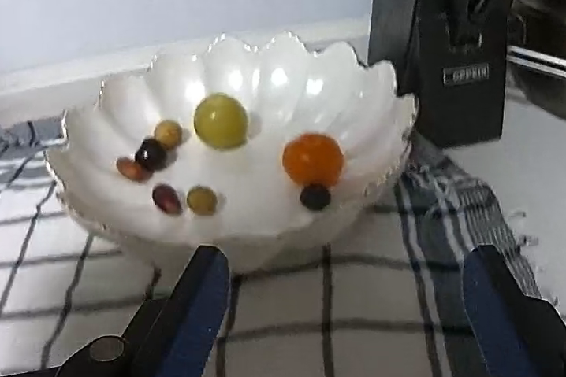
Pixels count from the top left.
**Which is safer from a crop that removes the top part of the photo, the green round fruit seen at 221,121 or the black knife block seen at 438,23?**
the green round fruit

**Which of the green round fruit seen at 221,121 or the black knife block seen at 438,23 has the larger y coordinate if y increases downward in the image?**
the green round fruit

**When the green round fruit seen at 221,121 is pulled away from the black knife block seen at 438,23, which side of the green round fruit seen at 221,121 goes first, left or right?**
left

